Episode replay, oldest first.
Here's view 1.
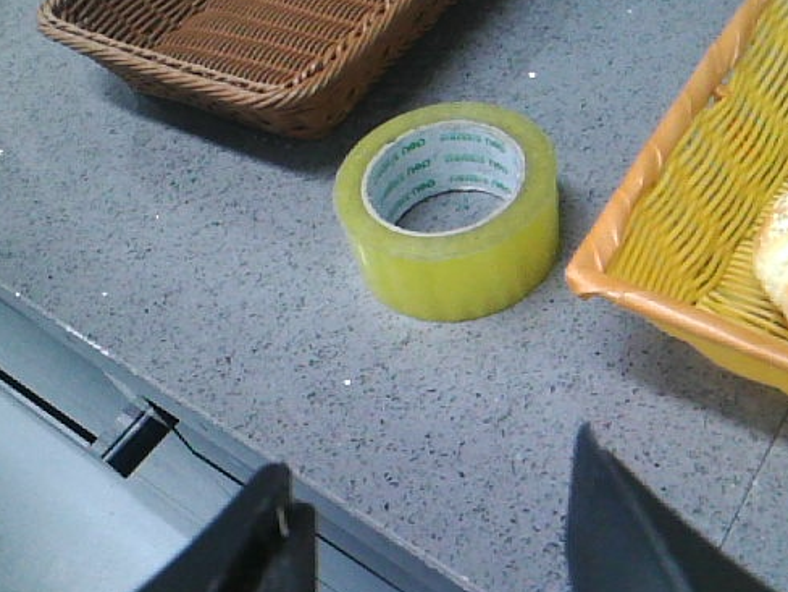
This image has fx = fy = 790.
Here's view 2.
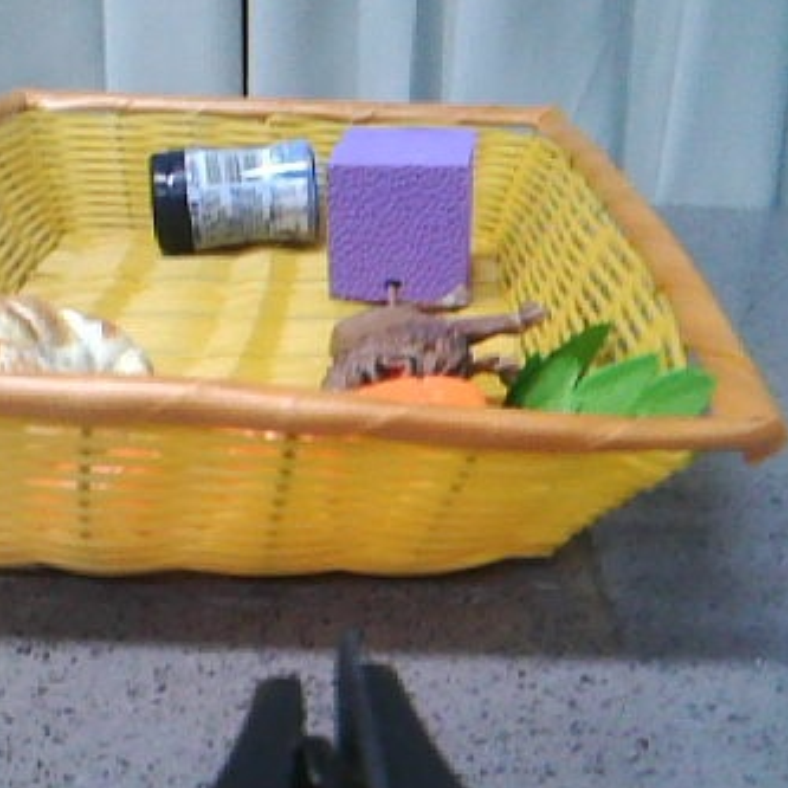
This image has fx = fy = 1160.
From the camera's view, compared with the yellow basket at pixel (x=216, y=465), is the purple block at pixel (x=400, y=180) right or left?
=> right
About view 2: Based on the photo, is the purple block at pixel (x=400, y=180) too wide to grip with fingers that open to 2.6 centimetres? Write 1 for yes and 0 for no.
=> 1
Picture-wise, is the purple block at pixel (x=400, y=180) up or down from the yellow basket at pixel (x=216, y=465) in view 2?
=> up
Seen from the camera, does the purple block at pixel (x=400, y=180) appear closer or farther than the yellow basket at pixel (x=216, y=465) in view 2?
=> farther
